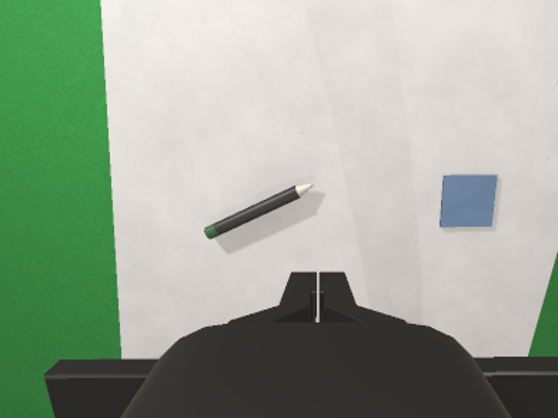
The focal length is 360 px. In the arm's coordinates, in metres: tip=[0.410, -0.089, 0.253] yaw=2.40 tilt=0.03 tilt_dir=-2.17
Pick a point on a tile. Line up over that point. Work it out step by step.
Tile: pixel (468, 200)
Spot straight below the gripper: (319, 177)
Offset right in the picture ≈ 0.177 m
Offset up in the picture ≈ -0.025 m
Picture right, in the arm's axes = (cos(yaw), sin(yaw)) = (cos(2.40), sin(2.40)) = (-0.737, 0.675)
Picture up, in the arm's axes = (-sin(yaw), cos(yaw)) = (-0.675, -0.737)
Move = offset right * picture right + offset up * picture up = 0.177 * (-0.737, 0.675) + (-0.025) * (-0.675, -0.737) = (-0.114, 0.138) m
New position = tip + move = (0.410, -0.089) + (-0.114, 0.138) = (0.296, 0.049) m
Length of the move = sqrt((-0.114)^2 + 0.138^2) = 0.179 m
Lined up to begin with (within 0.02 m)? 0.179 >= 0.02, so no
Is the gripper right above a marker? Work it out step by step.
Marker: pixel (256, 210)
Spot straight below the gripper: (319, 177)
Offset right in the picture ≈ -0.072 m
Offset up in the picture ≈ -0.036 m
Picture right, in the arm's axes = (cos(yaw), sin(yaw)) = (cos(2.40), sin(2.40)) = (-0.737, 0.675)
Picture up, in the arm's axes = (-sin(yaw), cos(yaw)) = (-0.675, -0.737)
Move = offset right * picture right + offset up * picture up = -0.072 * (-0.737, 0.675) + (-0.036) * (-0.675, -0.737) = (0.077, -0.022) m
New position = tip + move = (0.410, -0.089) + (0.077, -0.022) = (0.487, -0.111) m
Length of the move = sqrt(0.077^2 + (-0.022)^2) = 0.080 m
Lined up (within 0.02 m)? 0.080 >= 0.02, so no
